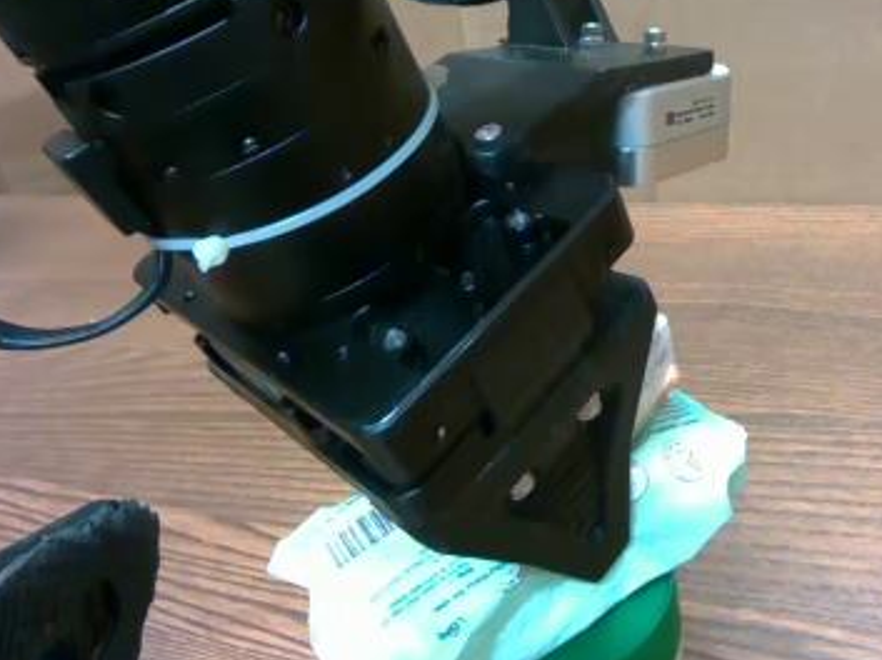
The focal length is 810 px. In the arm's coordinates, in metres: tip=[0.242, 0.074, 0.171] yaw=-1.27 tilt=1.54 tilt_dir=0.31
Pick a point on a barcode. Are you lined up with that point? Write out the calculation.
Barcode: at (363, 536)
Going straight down, the gripper lands: below the picture
Error right in the picture ≈ -0.046 m
Error up in the picture ≈ 0.059 m
Picture right, in the arm's axes = (cos(yaw), sin(yaw)) = (cos(-1.27), sin(-1.27)) = (0.296, -0.955)
Picture up, in the arm's axes = (-sin(yaw), cos(yaw)) = (0.955, 0.296)
Move = error right × picture right + error up × picture up = -0.046 × (0.296, -0.955) + 0.059 × (0.955, 0.296) = (0.043, 0.061) m
New position = tip + move = (0.242, 0.074) + (0.043, 0.061) = (0.285, 0.135) m
Distance to move = √(0.043² + 0.061²) = 0.075 m
Lined up (within 0.02 m)? 0.075 ≥ 0.02, so no
